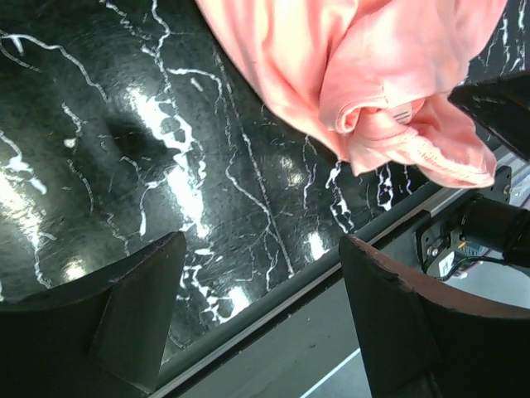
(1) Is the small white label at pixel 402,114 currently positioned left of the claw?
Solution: no
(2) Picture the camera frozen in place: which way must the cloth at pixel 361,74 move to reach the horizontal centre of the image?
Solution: left
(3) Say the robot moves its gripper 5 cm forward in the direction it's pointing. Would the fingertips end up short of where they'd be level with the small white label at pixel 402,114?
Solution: yes
